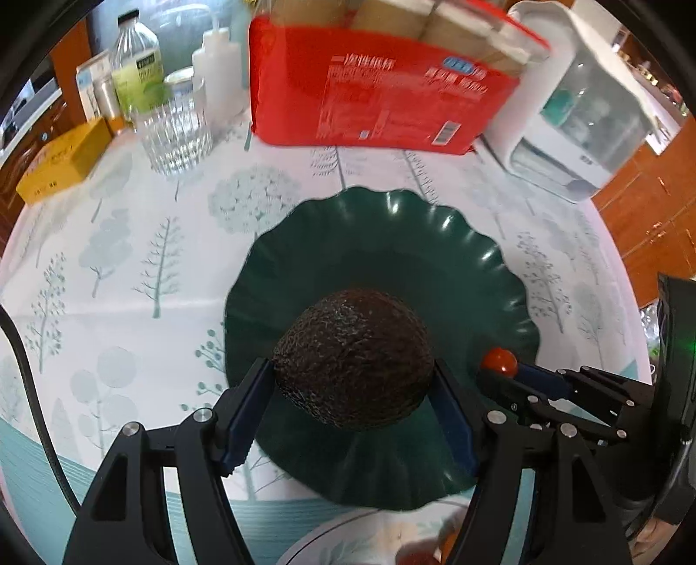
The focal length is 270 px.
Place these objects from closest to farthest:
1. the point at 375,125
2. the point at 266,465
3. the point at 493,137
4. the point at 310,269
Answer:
the point at 266,465, the point at 310,269, the point at 375,125, the point at 493,137

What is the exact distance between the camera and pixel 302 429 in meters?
0.14

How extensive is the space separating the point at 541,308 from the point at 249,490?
1.031 feet

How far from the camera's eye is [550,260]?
0.874 feet

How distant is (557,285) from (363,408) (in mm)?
305

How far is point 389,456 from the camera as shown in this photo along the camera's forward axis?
5.96 inches

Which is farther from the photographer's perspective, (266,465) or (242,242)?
(242,242)

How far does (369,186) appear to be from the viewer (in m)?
0.25

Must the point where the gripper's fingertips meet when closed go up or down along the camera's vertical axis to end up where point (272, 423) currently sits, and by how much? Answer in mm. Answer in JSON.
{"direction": "down", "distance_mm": 38}

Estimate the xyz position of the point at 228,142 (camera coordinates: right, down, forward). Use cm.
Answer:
(-13.5, -17.4, 24.8)

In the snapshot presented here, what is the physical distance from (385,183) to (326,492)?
10.56 inches

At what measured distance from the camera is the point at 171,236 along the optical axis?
0.19m

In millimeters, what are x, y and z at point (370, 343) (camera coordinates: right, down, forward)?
(8, 17, 92)

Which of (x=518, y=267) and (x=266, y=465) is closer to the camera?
(x=266, y=465)

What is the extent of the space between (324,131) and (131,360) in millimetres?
275

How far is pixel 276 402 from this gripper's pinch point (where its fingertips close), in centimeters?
5.0

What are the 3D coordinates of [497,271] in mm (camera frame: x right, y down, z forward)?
(136, -21, 213)

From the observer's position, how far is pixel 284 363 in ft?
0.33

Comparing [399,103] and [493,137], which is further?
[493,137]

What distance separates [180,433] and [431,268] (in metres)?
0.20

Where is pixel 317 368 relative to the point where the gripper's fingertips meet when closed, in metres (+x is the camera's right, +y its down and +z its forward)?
(-0.010, -0.010, -0.042)

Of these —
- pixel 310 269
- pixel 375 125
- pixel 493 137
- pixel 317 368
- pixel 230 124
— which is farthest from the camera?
pixel 493 137

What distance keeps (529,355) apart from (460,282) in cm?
9.0

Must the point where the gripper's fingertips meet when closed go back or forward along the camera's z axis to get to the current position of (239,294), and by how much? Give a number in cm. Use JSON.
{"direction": "forward", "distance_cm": 3.0}

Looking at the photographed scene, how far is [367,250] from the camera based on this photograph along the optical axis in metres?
0.21

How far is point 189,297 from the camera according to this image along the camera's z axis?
6.97 inches

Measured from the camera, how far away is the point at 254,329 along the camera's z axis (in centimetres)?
15.9
